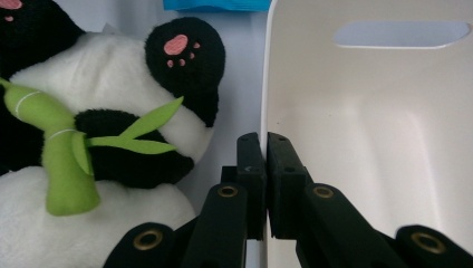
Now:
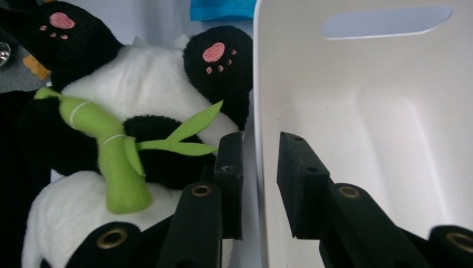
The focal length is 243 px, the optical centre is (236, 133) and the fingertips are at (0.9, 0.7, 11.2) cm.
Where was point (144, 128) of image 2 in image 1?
[97, 123]
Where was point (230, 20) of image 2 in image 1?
[204, 11]
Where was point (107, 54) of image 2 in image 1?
[63, 40]
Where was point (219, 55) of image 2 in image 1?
[181, 48]
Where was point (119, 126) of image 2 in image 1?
[70, 120]
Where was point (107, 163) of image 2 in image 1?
[50, 160]
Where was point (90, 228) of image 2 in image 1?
[31, 230]
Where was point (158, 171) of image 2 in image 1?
[112, 169]
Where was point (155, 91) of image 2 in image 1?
[114, 83]
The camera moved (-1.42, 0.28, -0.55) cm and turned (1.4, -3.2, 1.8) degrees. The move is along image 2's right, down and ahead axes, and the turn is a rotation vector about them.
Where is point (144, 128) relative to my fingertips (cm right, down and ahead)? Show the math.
Match in image 1: (97, 123)
Lens distortion: small
Corrected for the turn = (97, 123) rotated by (-1.4, 3.2, -1.8) degrees = (114, 133)
Shift in x = 114 - 144 = -30 px
Pixels from centre = 114 - 236 = -122 px
Depth = (focal length * move right - pixels from centre * move ahead) / shift = (243 * (-1.42) - (-122) * (-0.55)) / (-30) = (-345.06 - 67.1) / (-30) = -412.16 / (-30) = 13.7 cm
Right of the camera = (x - centre x) * depth / focal length = (144 - 236) * 13.7 / 243 = -5.2 cm
Down from the camera = (y - centre y) * depth / focal length = (128 - 133) * 13.7 / 243 = -0.3 cm
From the fingertips = (right, down, depth) - fingertips = (-5.2, -0.3, 13.7) - (0.9, 0.7, 11.2) = (-6.1, -1.0, 2.5) cm
Between the fingers? no
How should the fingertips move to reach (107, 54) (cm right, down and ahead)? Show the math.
Match in image 1: (63, 40)
Lens distortion: small
Corrected for the turn = (63, 40) rotated by (-1.4, 3.2, -1.8) degrees = (81, 55)
Shift in x = 81 - 107 = -26 px
Pixels from centre = 81 - 236 = -155 px
Depth = (focal length * move right - pixels from centre * move ahead) / shift = (243 * (-1.42) - (-155) * (-0.55)) / (-26) = (-345.06 - 85.25) / (-26) = -430.31 / (-26) = 16.6 cm
Right of the camera = (x - centre x) * depth / focal length = (107 - 236) * 16.6 / 243 = -8.8 cm
Down from the camera = (y - centre y) * depth / focal length = (54 - 133) * 16.6 / 243 = -5.4 cm
From the fingertips = (right, down, depth) - fingertips = (-8.8, -5.4, 16.6) - (0.9, 0.7, 11.2) = (-9.7, -6.1, 5.4) cm
Between the fingers? no
